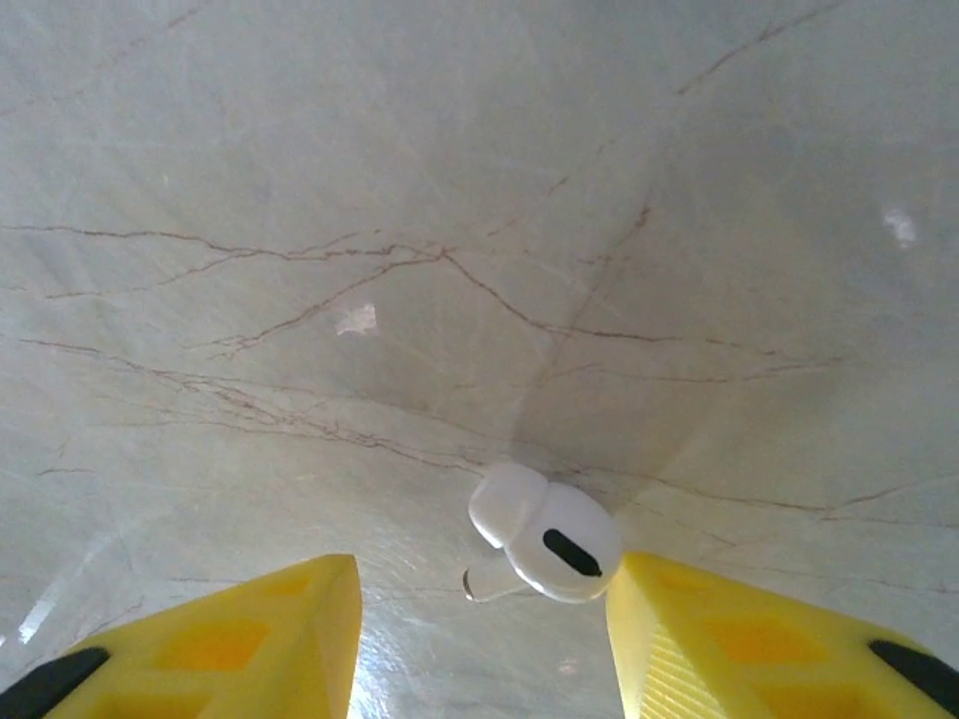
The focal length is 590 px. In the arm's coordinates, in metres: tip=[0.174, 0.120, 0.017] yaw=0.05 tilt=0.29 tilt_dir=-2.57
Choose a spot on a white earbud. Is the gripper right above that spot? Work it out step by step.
White earbud: at (561, 539)
Going straight down, the gripper lands at: (490, 553)
Offset right in the picture ≈ 0.011 m
Offset up in the picture ≈ 0.009 m
Picture right, in the arm's axes = (cos(yaw), sin(yaw)) = (cos(0.05), sin(0.05)) = (0.999, 0.050)
Picture up, in the arm's axes = (-sin(yaw), cos(yaw)) = (-0.050, 0.999)
Move = offset right × picture right + offset up × picture up = 0.011 × (0.999, 0.050) + 0.009 × (-0.050, 0.999) = (0.011, 0.010) m
New position = tip + move = (0.174, 0.120) + (0.011, 0.010) = (0.185, 0.130) m
Distance to move = √(0.011² + 0.010²) = 0.015 m
Lined up (within 0.02 m)? 0.015 < 0.02, so yes
